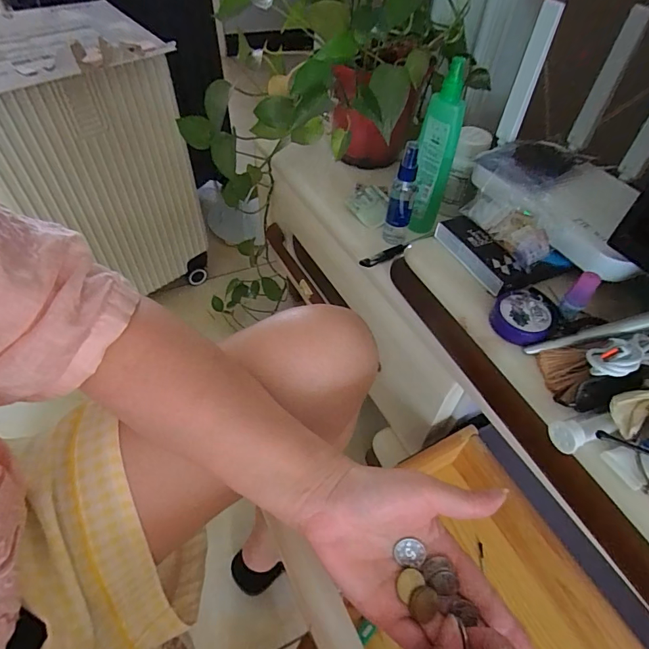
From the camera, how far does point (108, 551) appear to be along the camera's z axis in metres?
0.327

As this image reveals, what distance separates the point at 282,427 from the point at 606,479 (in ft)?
0.775

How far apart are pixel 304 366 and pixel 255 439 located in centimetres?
7.8

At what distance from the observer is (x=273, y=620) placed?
0.620 m

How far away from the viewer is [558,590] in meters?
0.452

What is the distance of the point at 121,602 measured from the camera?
1.130 ft

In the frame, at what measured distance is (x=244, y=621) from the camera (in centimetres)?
62.7

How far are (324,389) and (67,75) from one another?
583 mm

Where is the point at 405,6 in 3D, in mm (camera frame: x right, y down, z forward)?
(102, -400, 525)

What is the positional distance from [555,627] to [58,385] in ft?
1.793

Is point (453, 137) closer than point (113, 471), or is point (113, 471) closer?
point (113, 471)

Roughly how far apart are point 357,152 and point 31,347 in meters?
0.579

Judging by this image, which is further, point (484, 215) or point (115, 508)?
point (484, 215)

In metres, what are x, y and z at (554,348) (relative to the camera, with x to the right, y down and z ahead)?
(0.198, 0.021, 0.360)

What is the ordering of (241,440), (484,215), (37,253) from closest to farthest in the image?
(37,253)
(241,440)
(484,215)

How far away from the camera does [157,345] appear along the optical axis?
287 millimetres

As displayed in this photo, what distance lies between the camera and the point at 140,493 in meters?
0.344

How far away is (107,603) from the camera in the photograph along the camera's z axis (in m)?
0.337

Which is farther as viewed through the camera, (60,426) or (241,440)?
(60,426)

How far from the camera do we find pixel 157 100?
0.745 m

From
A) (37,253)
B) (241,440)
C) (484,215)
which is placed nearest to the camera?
(37,253)

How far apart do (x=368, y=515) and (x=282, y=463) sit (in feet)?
0.212

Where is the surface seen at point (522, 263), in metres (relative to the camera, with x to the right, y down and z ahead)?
(0.194, -0.060, 0.409)
